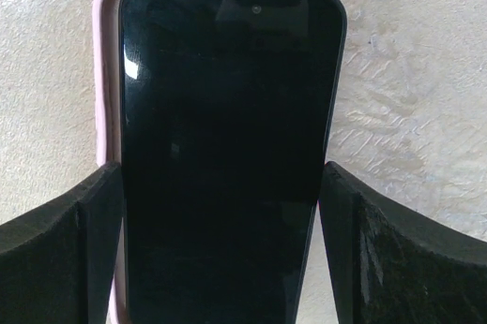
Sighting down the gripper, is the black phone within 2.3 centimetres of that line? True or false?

false

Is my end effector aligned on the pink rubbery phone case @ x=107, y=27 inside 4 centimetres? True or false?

false

